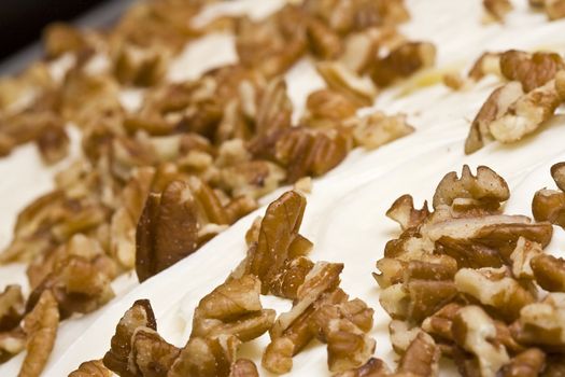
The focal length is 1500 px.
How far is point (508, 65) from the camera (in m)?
0.236
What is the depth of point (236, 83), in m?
0.281
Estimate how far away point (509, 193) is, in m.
0.207
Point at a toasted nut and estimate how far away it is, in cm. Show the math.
Position in the image: (166, 229)
Edges: (143, 280), (184, 183)
Apparent size = √((184 − 143)² + (280 − 183)²) = 105 px
Actual size ≈ 1.6 cm
Distance = focal length × actual size ÷ apparent size = 1500 × 1.6 ÷ 105 = 22.9 cm
